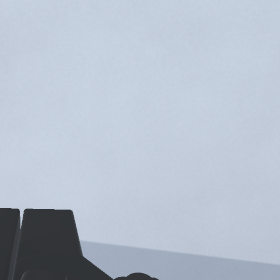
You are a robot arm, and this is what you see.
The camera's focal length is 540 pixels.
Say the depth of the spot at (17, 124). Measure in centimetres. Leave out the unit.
15.2
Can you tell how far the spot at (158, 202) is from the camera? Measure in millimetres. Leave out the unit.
168
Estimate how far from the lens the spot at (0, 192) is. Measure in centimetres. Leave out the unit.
16.1
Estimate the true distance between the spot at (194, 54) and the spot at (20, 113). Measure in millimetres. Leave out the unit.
51
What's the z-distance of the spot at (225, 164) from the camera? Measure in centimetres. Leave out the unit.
16.5
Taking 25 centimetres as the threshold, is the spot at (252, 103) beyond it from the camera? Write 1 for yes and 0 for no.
0
